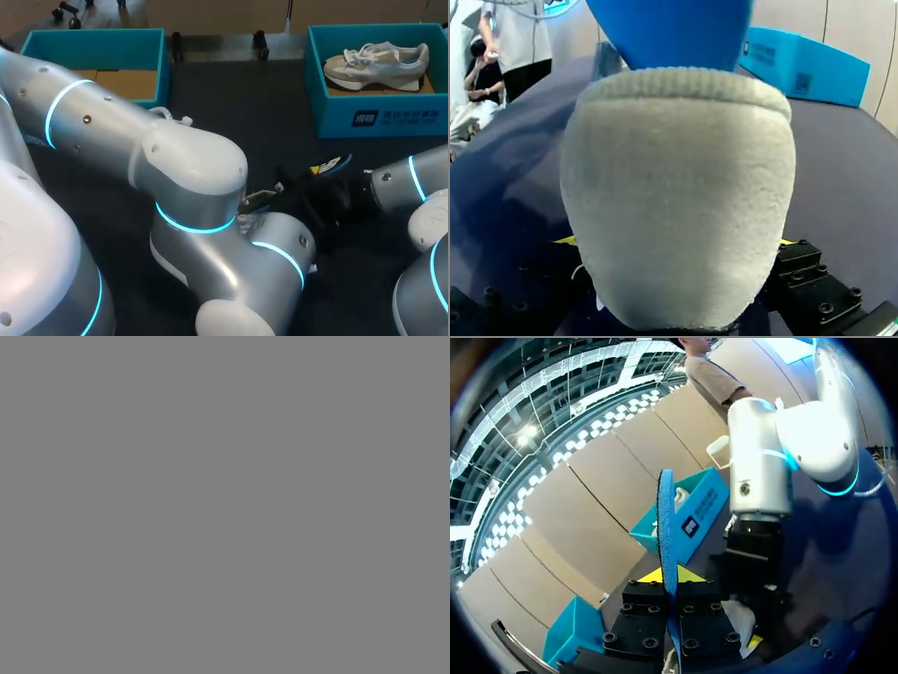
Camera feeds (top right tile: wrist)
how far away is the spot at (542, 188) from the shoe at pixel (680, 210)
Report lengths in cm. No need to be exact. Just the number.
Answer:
18
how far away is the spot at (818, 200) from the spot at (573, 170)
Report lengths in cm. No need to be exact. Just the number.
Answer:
20
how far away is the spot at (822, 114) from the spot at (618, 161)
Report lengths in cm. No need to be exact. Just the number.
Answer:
42
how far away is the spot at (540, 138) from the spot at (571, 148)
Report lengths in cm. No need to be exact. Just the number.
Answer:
25
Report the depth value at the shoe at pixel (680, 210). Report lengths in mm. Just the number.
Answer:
49
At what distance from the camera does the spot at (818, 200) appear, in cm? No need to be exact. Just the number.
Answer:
16
